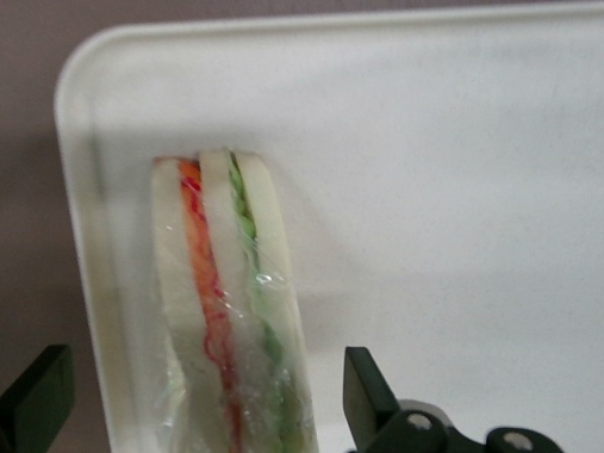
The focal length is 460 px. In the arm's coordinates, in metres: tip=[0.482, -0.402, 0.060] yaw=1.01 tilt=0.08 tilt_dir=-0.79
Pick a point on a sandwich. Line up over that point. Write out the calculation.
Sandwich: at (231, 317)
Going straight down, the gripper lands at: (212, 353)
Error right in the picture ~ 0.007 m
Error up in the picture ~ 0.016 m
Picture right, in the arm's axes = (cos(yaw), sin(yaw)) = (cos(1.01), sin(1.01)) = (0.532, 0.847)
Picture up, in the arm's axes = (-sin(yaw), cos(yaw)) = (-0.847, 0.532)
Move = error right * picture right + error up * picture up = 0.007 * (0.532, 0.847) + 0.016 * (-0.847, 0.532) = (-0.010, 0.014) m
Goal = tip + move = (0.482, -0.402) + (-0.010, 0.014) = (0.472, -0.388) m
Length of the move = sqrt((-0.010)**2 + 0.014**2) = 0.017 m
Lined up before the move (within 0.02 m)? 0.017 < 0.02, so yes
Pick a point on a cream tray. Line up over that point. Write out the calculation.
Cream tray: at (434, 151)
Going straight down, the gripper lands at: (212, 353)
Error right in the picture ~ 0.094 m
Error up in the picture ~ 0.063 m
Picture right, in the arm's axes = (cos(yaw), sin(yaw)) = (cos(1.01), sin(1.01)) = (0.532, 0.847)
Picture up, in the arm's axes = (-sin(yaw), cos(yaw)) = (-0.847, 0.532)
Move = error right * picture right + error up * picture up = 0.094 * (0.532, 0.847) + 0.063 * (-0.847, 0.532) = (-0.003, 0.113) m
Goal = tip + move = (0.482, -0.402) + (-0.003, 0.113) = (0.479, -0.289) m
Length of the move = sqrt((-0.003)**2 + 0.113**2) = 0.113 m
Lined up before the move (within 0.02 m)? 0.113 >= 0.02, so no
